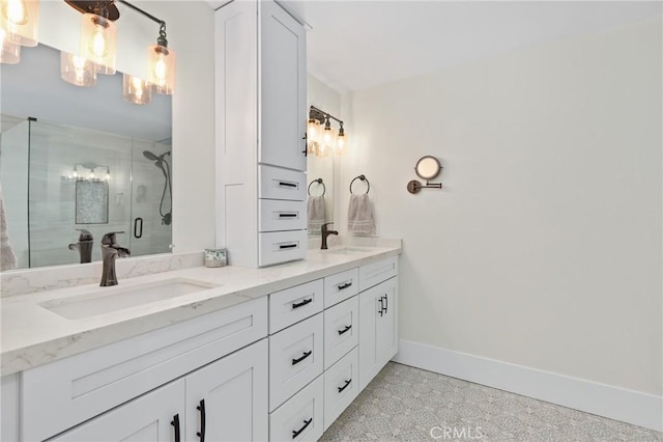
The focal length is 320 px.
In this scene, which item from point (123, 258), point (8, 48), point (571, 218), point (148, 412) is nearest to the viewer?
point (148, 412)

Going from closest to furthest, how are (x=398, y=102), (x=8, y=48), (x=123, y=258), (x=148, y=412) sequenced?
(x=148, y=412) < (x=8, y=48) < (x=123, y=258) < (x=398, y=102)

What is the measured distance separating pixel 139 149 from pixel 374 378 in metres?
2.09

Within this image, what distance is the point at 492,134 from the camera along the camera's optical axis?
2.26 meters

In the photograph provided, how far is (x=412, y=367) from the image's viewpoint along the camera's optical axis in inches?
99.1

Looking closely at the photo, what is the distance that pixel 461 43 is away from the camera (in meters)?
2.10

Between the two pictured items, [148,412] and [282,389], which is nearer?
[148,412]

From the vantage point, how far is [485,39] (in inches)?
81.2

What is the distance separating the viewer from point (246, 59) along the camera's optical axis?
1.64 m

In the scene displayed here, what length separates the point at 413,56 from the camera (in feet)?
7.41

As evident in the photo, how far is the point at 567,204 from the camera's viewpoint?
2.04m

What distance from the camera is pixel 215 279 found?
1.33 metres

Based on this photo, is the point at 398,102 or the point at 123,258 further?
the point at 398,102

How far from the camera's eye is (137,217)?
140cm

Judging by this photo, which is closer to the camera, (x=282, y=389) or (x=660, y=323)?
(x=282, y=389)

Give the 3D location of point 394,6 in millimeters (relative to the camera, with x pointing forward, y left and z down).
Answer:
(1733, -344, -1175)

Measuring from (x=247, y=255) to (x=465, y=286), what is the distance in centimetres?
165

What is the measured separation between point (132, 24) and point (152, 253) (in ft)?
3.32

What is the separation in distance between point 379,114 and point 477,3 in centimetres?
111

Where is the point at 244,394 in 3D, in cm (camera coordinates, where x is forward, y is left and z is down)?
(114, 31, 62)

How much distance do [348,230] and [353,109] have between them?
1097 mm

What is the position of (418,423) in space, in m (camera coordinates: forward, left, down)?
(1.82, -0.50, 1.17)

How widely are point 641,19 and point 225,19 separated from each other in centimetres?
238
